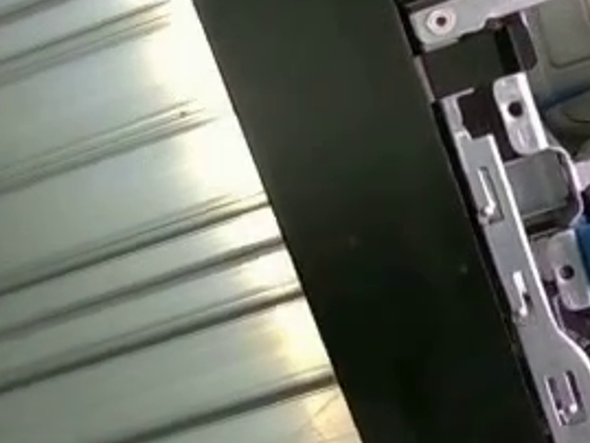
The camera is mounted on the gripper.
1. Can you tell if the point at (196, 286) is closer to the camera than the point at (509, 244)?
Nope
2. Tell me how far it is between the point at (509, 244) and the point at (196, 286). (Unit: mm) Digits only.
215
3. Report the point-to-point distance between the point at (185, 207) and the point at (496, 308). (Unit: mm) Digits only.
210
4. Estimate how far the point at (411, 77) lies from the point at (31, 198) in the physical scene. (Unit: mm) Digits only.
245
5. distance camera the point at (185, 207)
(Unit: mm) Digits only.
358
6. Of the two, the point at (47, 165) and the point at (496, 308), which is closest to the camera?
point at (496, 308)
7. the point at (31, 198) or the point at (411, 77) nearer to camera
point at (411, 77)
